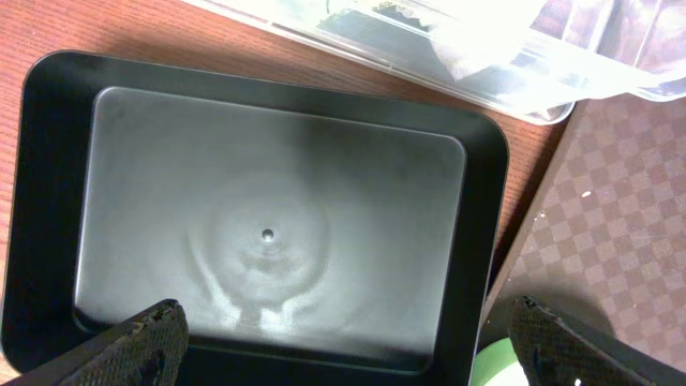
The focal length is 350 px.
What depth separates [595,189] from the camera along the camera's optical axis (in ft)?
0.771

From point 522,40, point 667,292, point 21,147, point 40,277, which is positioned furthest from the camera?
point 667,292

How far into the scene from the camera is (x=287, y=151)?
0.230 metres

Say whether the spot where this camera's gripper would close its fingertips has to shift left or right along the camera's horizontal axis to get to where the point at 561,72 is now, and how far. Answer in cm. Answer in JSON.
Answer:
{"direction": "right", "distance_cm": 9.0}

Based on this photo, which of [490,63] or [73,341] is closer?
[490,63]

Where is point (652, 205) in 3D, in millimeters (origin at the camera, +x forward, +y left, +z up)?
(236, -211, -8)

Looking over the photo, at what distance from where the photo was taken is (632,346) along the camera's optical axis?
0.242m

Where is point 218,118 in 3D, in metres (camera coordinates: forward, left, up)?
(0.228, 0.084, 0.049)

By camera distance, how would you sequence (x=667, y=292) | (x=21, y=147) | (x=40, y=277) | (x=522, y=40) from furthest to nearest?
(x=667, y=292), (x=40, y=277), (x=21, y=147), (x=522, y=40)

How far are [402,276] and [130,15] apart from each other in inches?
9.83

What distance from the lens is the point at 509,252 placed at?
0.233 meters

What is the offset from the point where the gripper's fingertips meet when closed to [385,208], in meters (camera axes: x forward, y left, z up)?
(0.139, -0.028, 0.024)

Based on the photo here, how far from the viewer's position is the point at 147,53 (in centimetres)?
22.7

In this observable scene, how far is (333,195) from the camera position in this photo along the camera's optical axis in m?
0.233

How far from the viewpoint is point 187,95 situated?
0.744ft

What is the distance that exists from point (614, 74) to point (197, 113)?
22.1 cm

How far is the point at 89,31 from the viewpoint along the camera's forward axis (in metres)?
0.226

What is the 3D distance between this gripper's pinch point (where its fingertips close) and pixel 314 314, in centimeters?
15.1

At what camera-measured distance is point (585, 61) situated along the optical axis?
12.5 cm

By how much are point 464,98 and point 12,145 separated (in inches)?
11.89

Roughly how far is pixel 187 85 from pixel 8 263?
0.139 meters

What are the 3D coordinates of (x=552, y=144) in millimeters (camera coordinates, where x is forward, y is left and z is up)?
(234, -141, 33)

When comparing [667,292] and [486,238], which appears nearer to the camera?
[486,238]

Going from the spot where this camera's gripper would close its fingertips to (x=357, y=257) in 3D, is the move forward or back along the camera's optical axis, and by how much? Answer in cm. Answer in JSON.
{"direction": "forward", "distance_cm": 14.0}

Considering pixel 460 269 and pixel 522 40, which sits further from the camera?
pixel 460 269

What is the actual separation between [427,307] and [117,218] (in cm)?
21.7

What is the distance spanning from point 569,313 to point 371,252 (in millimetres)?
145
